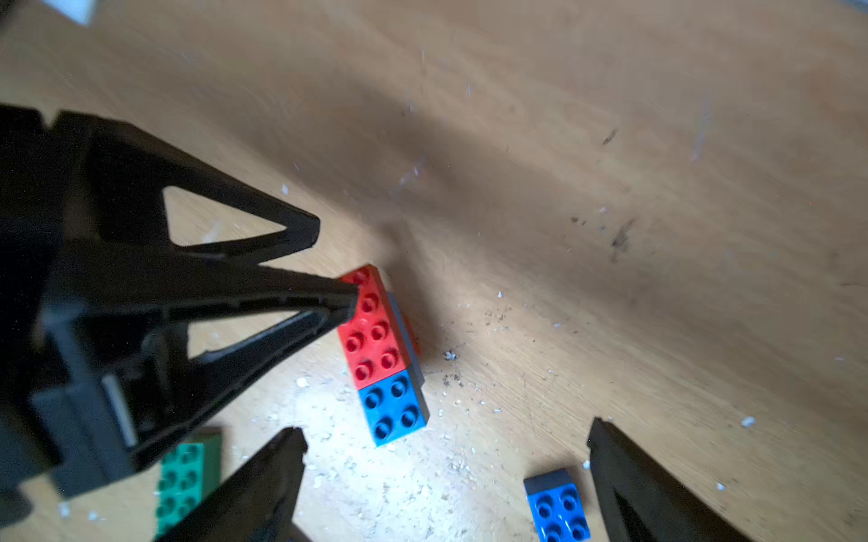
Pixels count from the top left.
### How far do I shift left or right to line up with the dark blue square at (556, 509), in metres? No need to be exact. Just the number. Use signs: + is right.
0.07

### Give the up/down error between the gripper's forward axis and the dark blue square at (556, 509), measured in the wrist camera view. In metres, please. No need to be exact. Just the number. Positive means down.
0.12

### Going 0.034 metres along the direction the fingers point: short of the dark blue square at (556, 509) still?
yes

